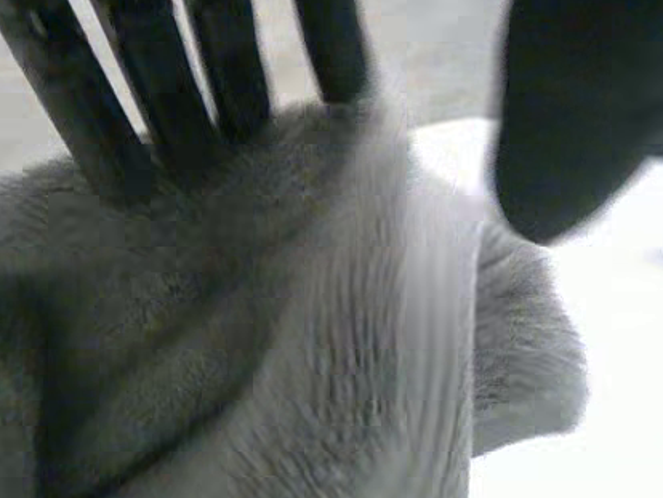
camera depth of the point at (285, 76)	82.1 centimetres.
the point at (285, 76)–the point at (650, 240) distance	52.7 centimetres.
nearest pick (the point at (626, 393), the point at (500, 8))	The point at (626, 393).
farther target (the point at (373, 2), the point at (657, 389))	The point at (373, 2).
the point at (650, 240) camera depth	43.1 centimetres.
distance from camera to the point at (537, 477)	27.0 centimetres.
Euclidean distance the point at (373, 2) to the point at (537, 477)	80.1 centimetres.
